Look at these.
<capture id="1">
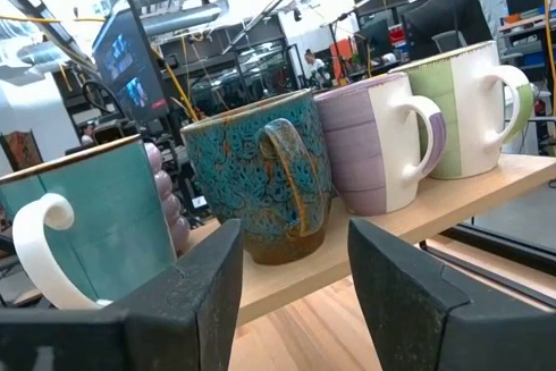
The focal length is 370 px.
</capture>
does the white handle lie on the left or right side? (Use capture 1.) Left
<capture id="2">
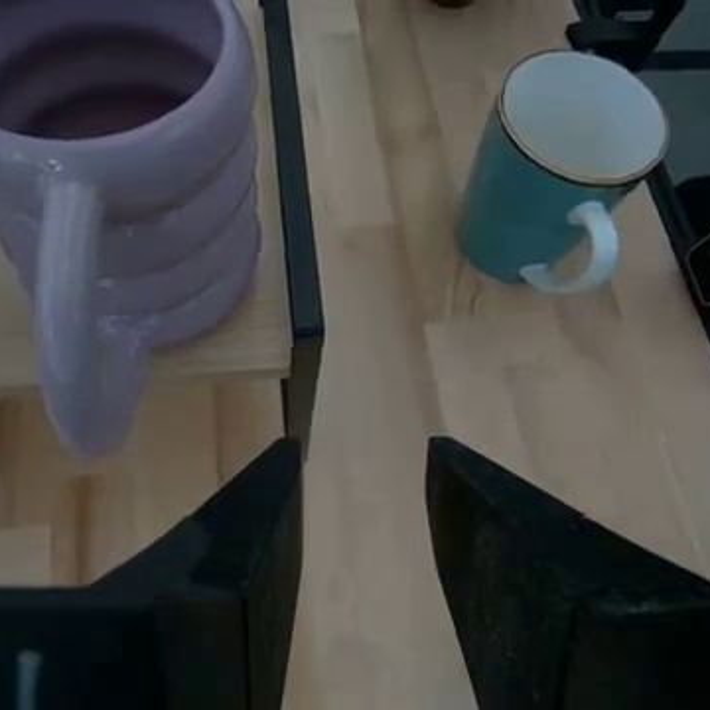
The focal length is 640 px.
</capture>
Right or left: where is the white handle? Right
